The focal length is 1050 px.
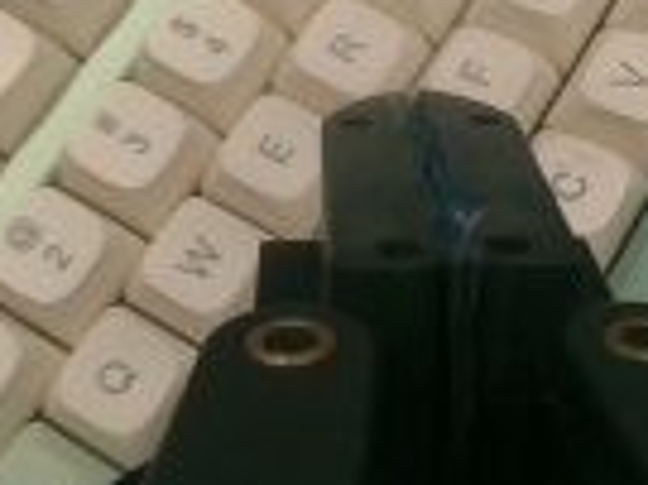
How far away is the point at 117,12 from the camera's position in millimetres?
161

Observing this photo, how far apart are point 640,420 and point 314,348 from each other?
2.4 centimetres

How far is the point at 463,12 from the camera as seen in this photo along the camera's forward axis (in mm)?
156

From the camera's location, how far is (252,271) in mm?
139

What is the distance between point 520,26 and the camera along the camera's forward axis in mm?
150

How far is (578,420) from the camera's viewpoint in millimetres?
76

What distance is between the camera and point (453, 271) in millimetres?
84

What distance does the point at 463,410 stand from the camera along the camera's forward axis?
8.6 cm

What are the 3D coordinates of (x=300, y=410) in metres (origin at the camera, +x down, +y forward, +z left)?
(0.011, 0.071, 0.002)

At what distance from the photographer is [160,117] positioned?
5.77 inches

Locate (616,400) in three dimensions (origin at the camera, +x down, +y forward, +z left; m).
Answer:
(0.011, 0.071, -0.020)

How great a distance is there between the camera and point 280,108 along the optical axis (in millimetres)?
148

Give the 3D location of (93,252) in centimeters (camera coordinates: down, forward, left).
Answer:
(0.1, 14.1, 3.1)

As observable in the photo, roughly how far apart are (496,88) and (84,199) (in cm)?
6.0
